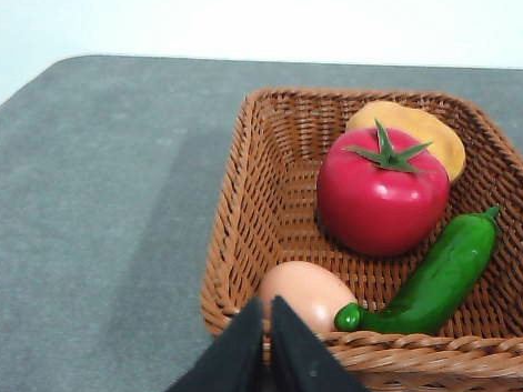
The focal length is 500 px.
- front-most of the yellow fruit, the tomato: tomato
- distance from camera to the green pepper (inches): 11
